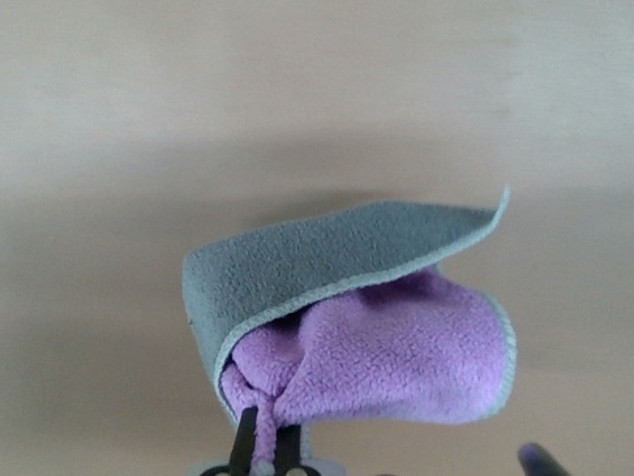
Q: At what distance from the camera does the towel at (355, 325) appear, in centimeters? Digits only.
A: 15.7
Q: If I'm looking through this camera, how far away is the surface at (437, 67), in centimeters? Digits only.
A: 35.6
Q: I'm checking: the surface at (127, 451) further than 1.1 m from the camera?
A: no
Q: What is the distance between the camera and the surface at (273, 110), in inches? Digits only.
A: 15.3
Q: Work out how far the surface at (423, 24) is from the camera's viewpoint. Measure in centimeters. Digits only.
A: 35.2
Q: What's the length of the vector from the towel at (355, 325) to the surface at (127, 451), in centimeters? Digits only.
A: 43.3
